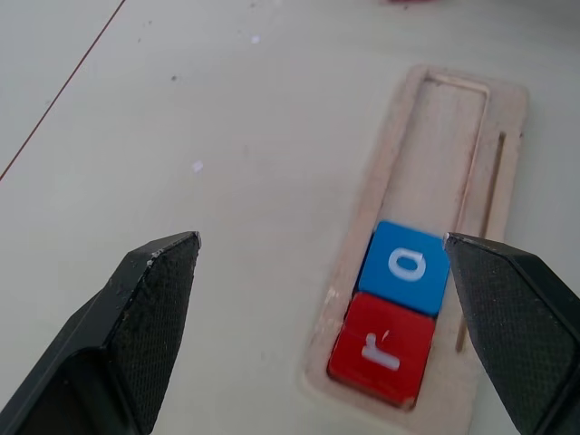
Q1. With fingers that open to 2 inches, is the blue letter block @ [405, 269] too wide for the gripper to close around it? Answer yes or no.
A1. no

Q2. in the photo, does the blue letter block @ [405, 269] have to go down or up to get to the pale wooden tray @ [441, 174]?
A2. up

